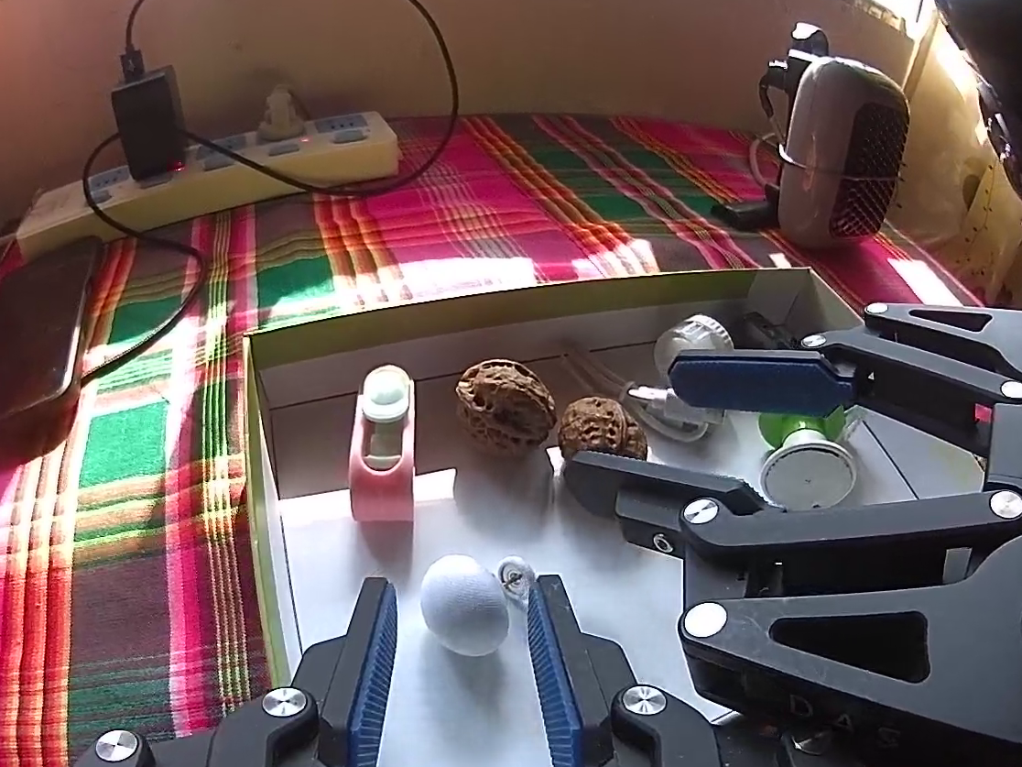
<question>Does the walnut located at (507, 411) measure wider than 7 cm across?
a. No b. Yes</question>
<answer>a.</answer>
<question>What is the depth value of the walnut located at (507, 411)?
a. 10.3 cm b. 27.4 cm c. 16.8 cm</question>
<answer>c.</answer>
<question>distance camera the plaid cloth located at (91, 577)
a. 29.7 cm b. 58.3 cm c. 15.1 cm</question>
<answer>c.</answer>
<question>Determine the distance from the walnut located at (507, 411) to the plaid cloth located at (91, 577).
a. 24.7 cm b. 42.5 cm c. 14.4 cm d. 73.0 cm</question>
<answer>c.</answer>
